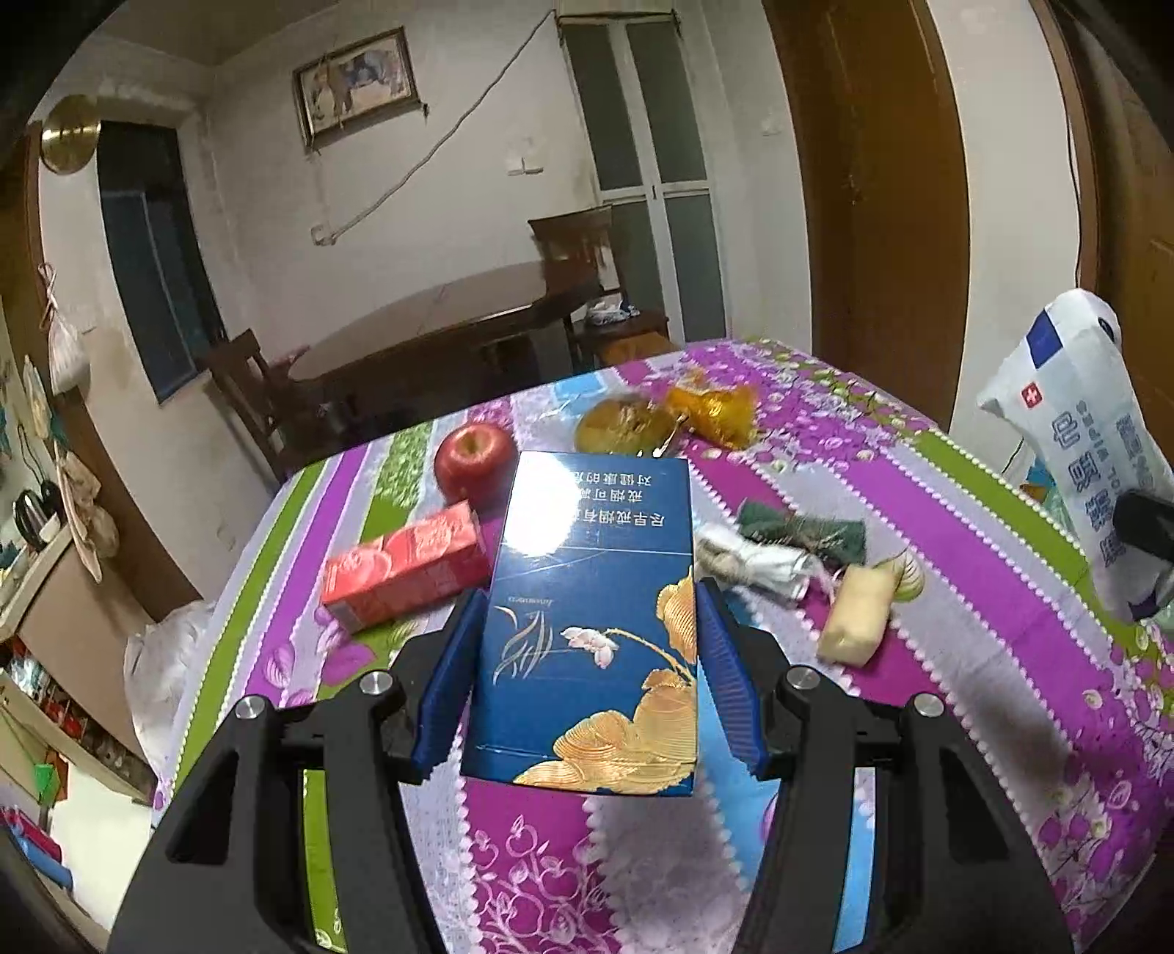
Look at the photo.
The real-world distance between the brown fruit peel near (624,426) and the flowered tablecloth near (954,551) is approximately 11.6 inches.
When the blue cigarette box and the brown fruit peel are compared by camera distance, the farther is the brown fruit peel.
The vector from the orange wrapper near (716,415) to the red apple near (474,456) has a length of 8.7 inches.
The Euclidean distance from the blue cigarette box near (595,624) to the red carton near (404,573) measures 9.0 inches.
